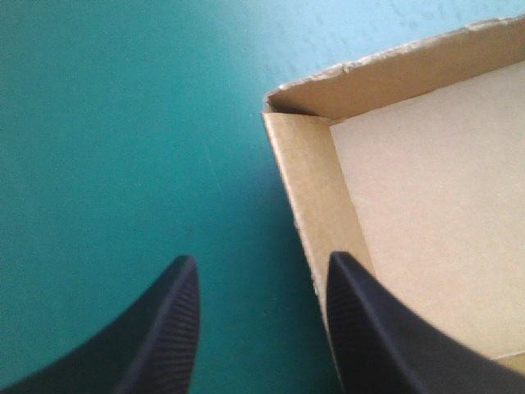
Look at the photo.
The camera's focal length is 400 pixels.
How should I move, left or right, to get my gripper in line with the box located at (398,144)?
I'd say right.
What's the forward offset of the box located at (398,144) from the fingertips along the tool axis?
15 centimetres.
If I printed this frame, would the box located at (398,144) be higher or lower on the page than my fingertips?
The box located at (398,144) is higher in the frame.
